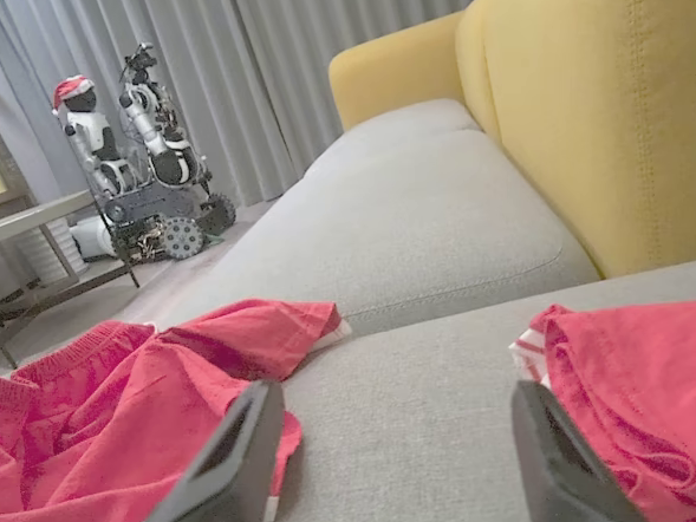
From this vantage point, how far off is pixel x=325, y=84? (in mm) Its depth is about 3731mm.
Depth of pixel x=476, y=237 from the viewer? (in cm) The camera is 68cm from pixel x=476, y=237.
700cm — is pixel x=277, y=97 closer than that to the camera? yes
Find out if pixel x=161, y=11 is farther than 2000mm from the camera yes
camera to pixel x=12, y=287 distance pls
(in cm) Around 314cm.
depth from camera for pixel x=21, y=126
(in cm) Roughly 385cm from the viewpoint.
